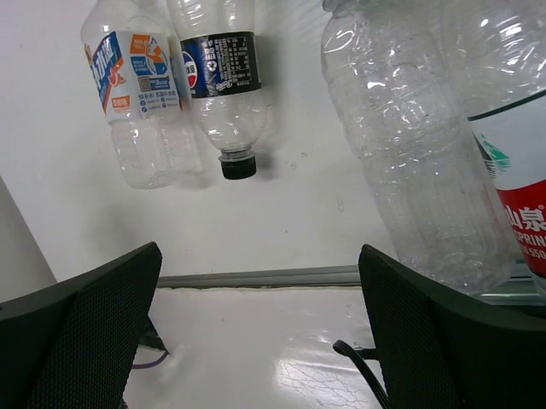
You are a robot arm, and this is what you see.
Need depth of the red-label bottle at (512, 128) from the camera.
Answer: 15.0 cm.
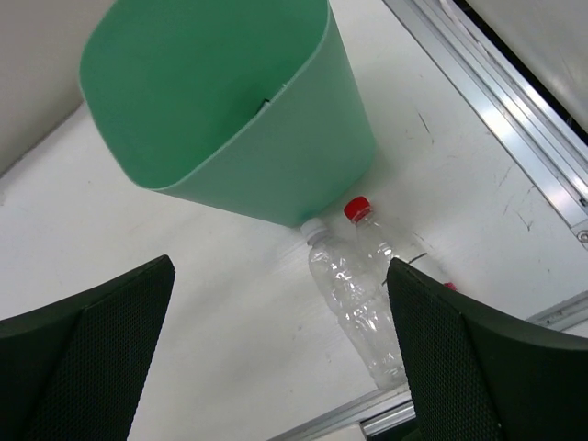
Need depth of the aluminium rail at (514, 119) from the camera.
Answer: 42.0 cm.
